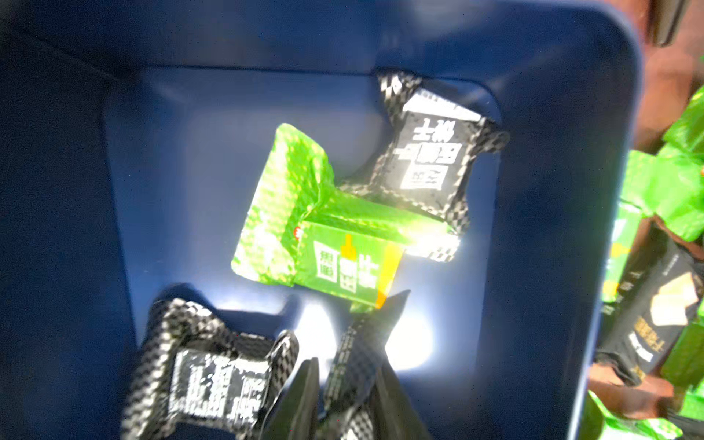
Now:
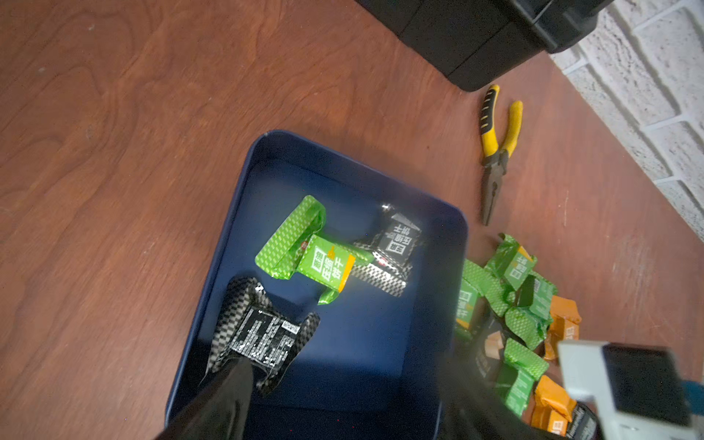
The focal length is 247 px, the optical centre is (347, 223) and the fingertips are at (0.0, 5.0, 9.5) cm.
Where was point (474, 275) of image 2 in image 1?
[631, 178]
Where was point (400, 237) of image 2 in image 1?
[432, 149]
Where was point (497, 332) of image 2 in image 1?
[682, 275]
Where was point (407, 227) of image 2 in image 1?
[447, 119]
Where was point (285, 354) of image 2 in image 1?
[257, 402]
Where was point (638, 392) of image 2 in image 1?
out of view
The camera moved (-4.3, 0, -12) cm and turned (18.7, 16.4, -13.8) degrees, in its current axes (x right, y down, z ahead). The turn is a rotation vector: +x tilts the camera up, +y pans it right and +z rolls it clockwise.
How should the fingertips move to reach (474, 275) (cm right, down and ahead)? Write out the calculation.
In image 1: (631, 178)
Lens distortion: small, but non-square pixels can throw off triangulation
Depth ≈ 27.1 cm
Right of the camera ≈ 14.0 cm
Down from the camera ≈ 5.3 cm
Offset = (right, down, depth) - fingertips = (14.0, 5.3, 27.1) - (0.0, 5.0, 9.5) = (14.0, 0.3, 17.6) cm
If I closed now, would that point be between the fingertips? no
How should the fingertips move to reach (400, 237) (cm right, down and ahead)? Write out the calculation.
In image 1: (432, 149)
Lens distortion: small
Corrected for the turn = (432, 149) rotated by (-18.7, -16.4, 13.8) degrees = (361, 245)
Shift in x = 361 - 400 = -39 px
Pixels from centre = 361 - 347 = 14 px
Depth = (focal length × move right - pixels from centre × move ahead) / shift = (247 × (-4.3) - 14 × (-12)) / (-39) = (-1062.1 - (-168)) / (-39) = -894.1 / (-39) = 22.9 cm
Right of the camera ≈ 4.9 cm
Down from the camera ≈ 1.1 cm
Offset = (right, down, depth) - fingertips = (4.9, 1.1, 22.9) - (0.0, 5.0, 9.5) = (4.9, -3.9, 13.4) cm
If I closed now, would that point be between the fingertips? no
